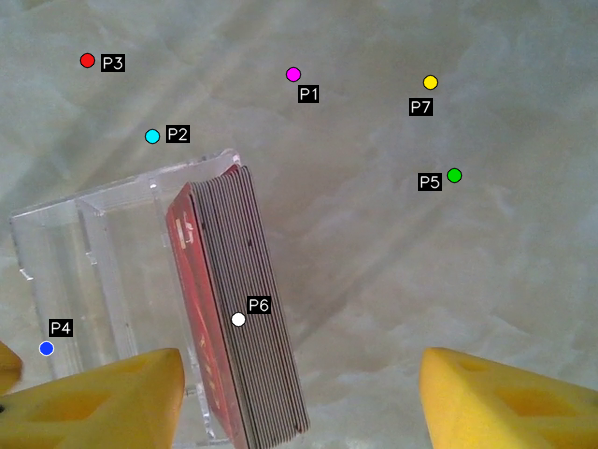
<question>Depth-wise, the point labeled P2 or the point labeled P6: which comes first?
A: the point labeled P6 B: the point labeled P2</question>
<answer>A</answer>
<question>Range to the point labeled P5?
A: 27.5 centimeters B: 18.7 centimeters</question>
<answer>B</answer>
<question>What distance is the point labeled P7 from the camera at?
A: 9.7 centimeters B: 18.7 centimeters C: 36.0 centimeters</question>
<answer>B</answer>
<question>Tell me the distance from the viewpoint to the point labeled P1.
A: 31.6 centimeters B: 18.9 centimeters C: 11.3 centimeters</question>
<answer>B</answer>
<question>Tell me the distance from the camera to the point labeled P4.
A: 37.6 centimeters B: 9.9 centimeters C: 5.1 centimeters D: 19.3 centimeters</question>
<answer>D</answer>
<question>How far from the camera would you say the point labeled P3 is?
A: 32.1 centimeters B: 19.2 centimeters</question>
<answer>B</answer>
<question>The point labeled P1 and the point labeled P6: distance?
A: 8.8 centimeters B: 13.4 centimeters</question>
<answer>B</answer>
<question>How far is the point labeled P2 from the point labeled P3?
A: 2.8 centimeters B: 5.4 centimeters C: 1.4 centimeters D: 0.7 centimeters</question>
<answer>B</answer>
